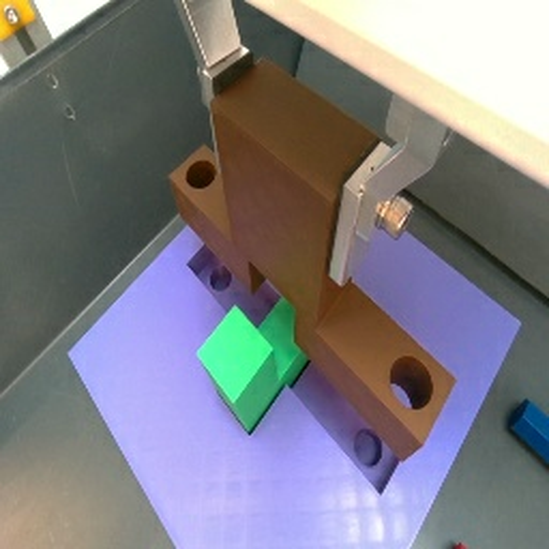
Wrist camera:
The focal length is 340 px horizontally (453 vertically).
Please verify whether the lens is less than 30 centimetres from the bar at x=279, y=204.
Yes
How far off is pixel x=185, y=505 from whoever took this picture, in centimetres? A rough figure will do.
About 20 centimetres
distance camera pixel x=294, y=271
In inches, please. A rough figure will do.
About 6 inches
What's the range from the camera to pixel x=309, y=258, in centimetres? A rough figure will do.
About 14 centimetres
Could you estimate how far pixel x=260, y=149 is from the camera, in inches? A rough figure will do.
About 5 inches
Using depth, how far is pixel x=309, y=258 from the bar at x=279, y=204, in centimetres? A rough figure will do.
About 2 centimetres
